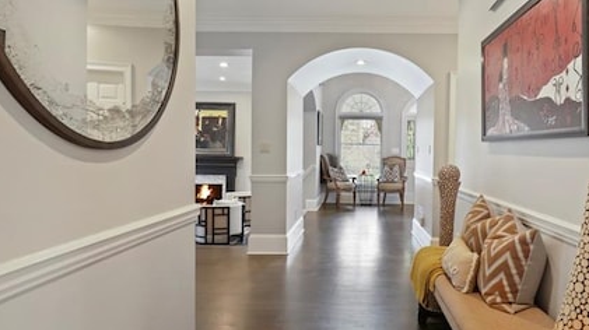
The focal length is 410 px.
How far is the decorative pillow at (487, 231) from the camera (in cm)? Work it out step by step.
Edges: (466, 244), (516, 216)
True size ≈ 29.3 cm
Size in the image = √((516 − 466)² + (244 − 216)²) = 57 px
Depth = focal length × true size / size in the image = 410 × 29.3 / 57 = 210.8 cm
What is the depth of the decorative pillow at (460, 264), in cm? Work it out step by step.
Edges: (460, 236), (460, 291)
True size ≈ 27.4 cm
Size in the image = 291 − 236 = 55 px
Depth = focal length × true size / size in the image = 410 × 27.4 / 55 = 204.3 cm
